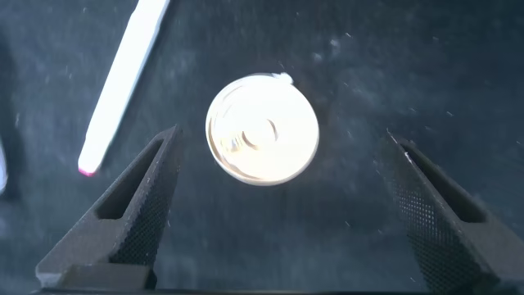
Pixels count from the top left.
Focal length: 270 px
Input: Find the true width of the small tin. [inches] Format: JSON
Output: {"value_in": 2.6}
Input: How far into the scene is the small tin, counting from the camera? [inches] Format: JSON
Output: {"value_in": 6.1}
